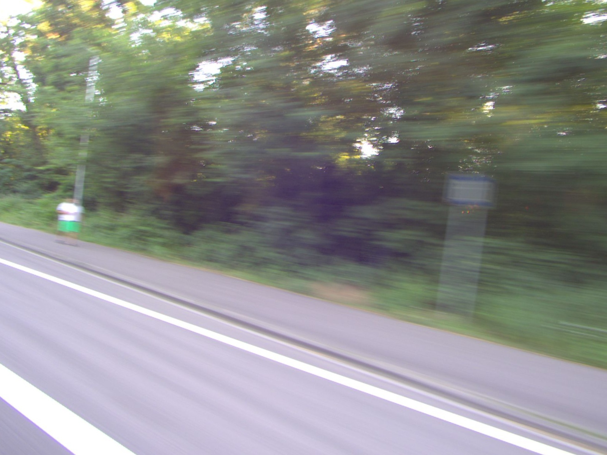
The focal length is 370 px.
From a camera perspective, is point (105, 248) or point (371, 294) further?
point (105, 248)

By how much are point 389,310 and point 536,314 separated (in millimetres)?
2829

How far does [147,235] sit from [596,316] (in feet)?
46.9

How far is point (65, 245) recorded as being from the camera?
1360 cm

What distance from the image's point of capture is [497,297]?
8889mm

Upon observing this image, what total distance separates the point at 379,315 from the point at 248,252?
18.4 feet

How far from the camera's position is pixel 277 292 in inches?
358

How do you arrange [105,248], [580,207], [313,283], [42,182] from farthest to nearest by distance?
[42,182] > [105,248] > [313,283] > [580,207]

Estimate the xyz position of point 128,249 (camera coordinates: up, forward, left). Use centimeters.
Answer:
(-80, 1406, 660)

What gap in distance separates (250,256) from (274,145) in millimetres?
3711

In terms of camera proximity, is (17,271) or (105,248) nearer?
(17,271)

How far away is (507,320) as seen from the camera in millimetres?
7101

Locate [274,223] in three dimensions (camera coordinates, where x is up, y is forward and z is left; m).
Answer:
(0.12, 11.02, 0.87)

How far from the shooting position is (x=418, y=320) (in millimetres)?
7786

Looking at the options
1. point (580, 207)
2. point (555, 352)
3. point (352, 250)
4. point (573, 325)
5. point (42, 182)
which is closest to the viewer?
point (555, 352)

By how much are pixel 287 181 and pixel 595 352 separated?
10.3 m

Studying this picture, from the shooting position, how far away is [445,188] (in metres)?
8.64

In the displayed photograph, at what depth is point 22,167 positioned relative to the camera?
31.8 metres

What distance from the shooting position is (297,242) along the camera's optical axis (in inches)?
432

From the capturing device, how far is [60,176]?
30.9 meters

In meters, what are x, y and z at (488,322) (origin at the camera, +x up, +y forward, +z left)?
(-1.92, 7.80, -3.86)

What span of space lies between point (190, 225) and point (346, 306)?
10.4 m

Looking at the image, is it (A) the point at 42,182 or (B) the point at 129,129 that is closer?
(B) the point at 129,129
